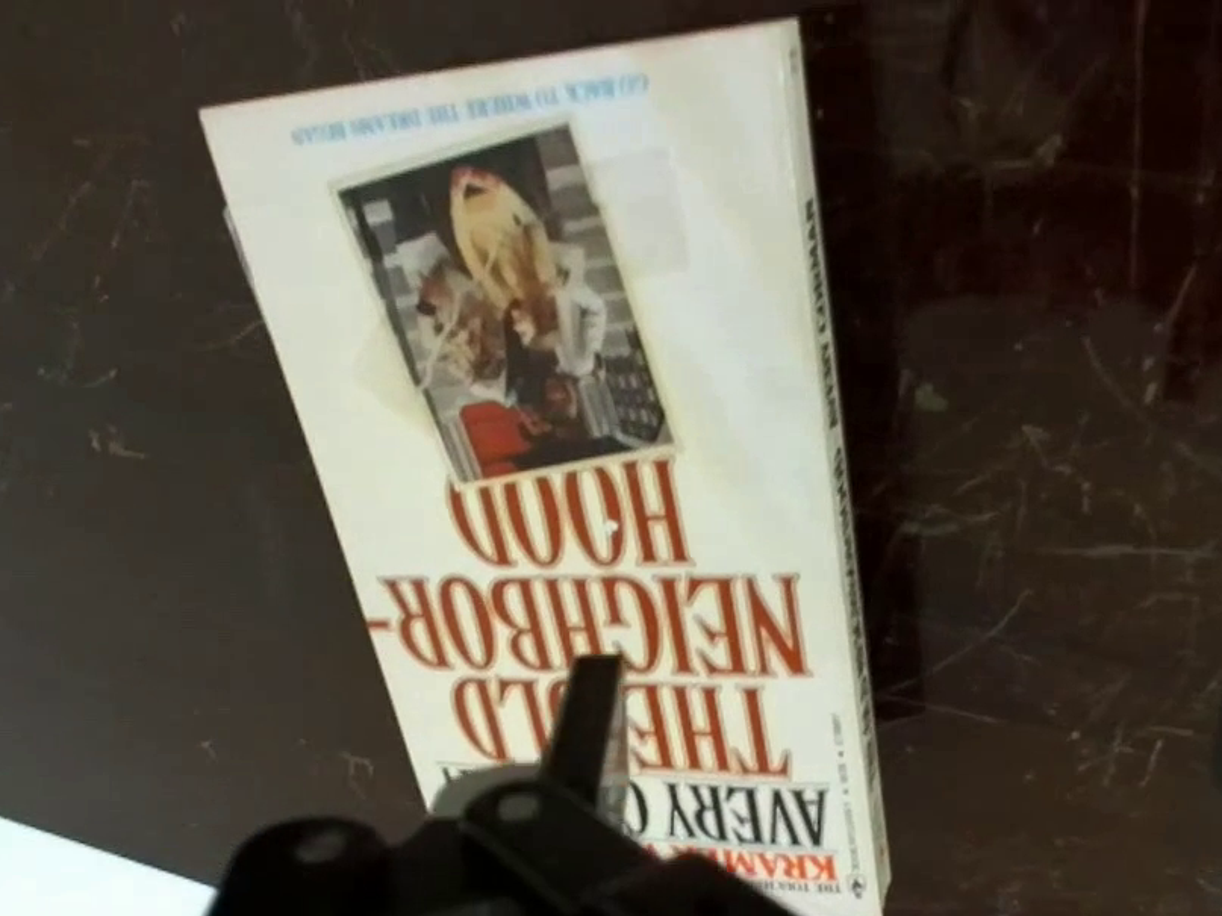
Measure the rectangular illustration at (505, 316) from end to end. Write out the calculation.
True size ≈ 5.9 cm
Edge pixels: (454, 153), (553, 467)
Size in the image = sqrt((553 - 454)^2 + (467 - 153)^2) = 329 px
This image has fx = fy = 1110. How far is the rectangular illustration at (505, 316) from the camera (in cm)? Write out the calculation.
Distance = focal length * true size / size in the image = 1110 * 5.9 / 329 = 19.9 cm
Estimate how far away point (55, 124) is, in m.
0.27
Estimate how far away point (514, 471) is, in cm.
21.8
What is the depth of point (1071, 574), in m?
0.24
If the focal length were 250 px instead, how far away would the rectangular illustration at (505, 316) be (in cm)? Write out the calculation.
Distance = focal length * true size / size in the image = 250 * 5.9 / 329 = 4.5 cm
